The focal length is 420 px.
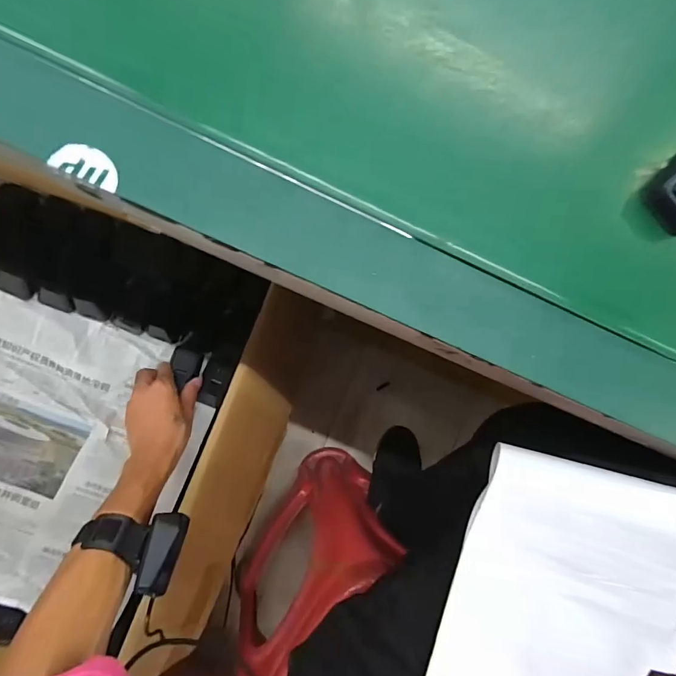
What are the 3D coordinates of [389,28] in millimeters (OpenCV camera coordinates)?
(140, -811, 1129)

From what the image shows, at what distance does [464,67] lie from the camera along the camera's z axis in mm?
1069

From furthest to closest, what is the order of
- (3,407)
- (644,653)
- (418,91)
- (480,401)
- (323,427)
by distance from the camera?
(418,91)
(323,427)
(480,401)
(3,407)
(644,653)

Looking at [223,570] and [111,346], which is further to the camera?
[223,570]

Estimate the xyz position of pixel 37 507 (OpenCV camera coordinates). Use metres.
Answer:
(-0.377, 0.216, 0.527)

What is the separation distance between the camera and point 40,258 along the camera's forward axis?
0.542m

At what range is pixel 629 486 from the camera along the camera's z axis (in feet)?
1.129

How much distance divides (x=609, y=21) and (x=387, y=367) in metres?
0.852

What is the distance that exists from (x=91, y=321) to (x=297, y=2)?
105.7cm

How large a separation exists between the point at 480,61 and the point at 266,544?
47.99 inches

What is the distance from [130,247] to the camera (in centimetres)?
56.3

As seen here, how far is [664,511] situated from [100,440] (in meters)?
0.620

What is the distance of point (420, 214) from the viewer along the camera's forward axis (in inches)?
48.04

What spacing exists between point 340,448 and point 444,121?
35.36 inches

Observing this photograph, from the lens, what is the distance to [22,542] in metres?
0.521

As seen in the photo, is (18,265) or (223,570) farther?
(223,570)

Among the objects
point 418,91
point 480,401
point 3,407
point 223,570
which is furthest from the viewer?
point 418,91

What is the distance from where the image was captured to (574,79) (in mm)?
958

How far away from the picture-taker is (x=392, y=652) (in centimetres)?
34.2

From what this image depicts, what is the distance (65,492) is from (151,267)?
1.018 feet

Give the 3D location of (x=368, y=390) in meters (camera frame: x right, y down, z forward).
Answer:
(0.077, 0.132, 1.000)

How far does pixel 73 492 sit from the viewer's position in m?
0.538

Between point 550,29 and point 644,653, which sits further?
point 550,29
